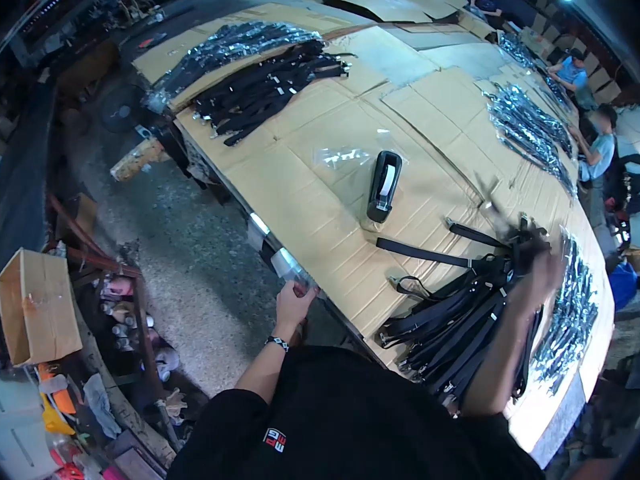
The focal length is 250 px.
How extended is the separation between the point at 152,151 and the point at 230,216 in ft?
2.417

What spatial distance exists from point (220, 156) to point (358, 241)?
490mm

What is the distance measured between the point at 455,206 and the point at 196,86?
97.6cm

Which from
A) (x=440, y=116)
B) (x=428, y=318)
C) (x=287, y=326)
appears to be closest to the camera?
(x=287, y=326)

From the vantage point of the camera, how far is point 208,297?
51.98 inches

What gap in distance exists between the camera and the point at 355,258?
2.040 ft

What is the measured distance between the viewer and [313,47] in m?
0.832

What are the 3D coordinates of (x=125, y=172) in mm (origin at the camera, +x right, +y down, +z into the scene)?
(-808, -292, 759)

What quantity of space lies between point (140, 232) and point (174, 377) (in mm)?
1003

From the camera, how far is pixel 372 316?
0.567 metres

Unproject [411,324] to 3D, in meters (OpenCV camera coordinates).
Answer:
(0.235, 0.214, 0.573)

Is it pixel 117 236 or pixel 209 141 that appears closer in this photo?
pixel 209 141

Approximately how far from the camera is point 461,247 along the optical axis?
2.181 feet

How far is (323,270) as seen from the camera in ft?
1.980

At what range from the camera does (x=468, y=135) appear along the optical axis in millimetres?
807

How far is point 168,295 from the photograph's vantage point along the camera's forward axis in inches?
50.63

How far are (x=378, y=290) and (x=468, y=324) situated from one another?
27.9 centimetres

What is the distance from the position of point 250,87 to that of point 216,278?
3.457 ft

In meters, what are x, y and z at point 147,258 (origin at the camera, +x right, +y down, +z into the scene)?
(-1.145, 0.118, 1.348)

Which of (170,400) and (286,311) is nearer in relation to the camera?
(286,311)

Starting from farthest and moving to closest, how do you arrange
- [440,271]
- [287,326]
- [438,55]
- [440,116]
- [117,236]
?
[117,236], [438,55], [440,116], [440,271], [287,326]

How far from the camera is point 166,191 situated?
145.5 cm

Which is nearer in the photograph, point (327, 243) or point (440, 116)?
point (327, 243)
